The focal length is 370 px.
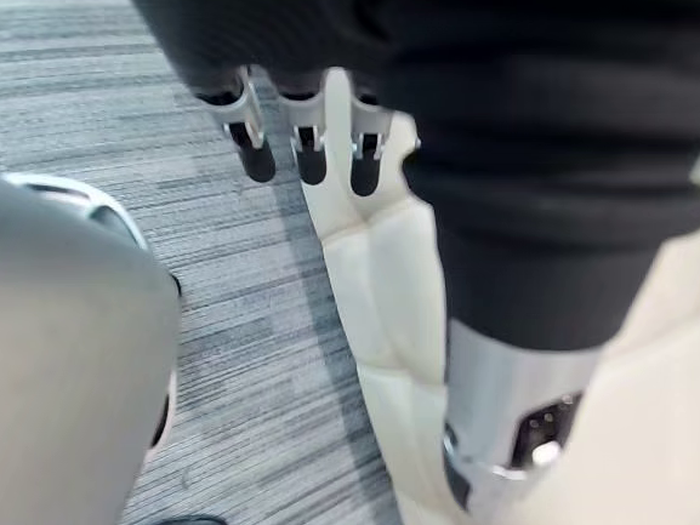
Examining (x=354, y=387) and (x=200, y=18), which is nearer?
(x=200, y=18)

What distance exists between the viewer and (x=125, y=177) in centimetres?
53.1

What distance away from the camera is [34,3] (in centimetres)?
51.5

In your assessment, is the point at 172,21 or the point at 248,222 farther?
the point at 248,222

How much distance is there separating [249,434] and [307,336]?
0.174m

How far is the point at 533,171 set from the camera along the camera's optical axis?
0.048 meters

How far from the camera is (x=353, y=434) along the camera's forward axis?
2.014 ft

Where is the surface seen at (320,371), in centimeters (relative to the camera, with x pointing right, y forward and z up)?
(-5.0, 60.6, -18.4)

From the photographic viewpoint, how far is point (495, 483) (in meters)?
0.075

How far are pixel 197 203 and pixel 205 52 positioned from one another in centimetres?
53.8

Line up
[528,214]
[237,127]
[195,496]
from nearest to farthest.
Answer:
[528,214] → [237,127] → [195,496]

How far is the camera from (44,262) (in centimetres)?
15.1

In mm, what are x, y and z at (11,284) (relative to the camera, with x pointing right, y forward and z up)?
(-129, 138, -8)

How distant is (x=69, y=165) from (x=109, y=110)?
9.7 centimetres

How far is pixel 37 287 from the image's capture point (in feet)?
0.479

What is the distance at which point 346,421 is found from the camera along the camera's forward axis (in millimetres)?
612

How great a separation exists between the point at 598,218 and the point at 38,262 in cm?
18.8

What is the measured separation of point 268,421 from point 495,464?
56.1 centimetres

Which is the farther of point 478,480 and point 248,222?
point 248,222

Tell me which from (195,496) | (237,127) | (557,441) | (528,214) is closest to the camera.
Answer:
(528,214)

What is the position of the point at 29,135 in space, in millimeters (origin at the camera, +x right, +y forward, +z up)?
(-433, 497, 171)

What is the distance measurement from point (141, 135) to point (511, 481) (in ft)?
2.050

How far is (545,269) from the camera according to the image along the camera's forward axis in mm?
51
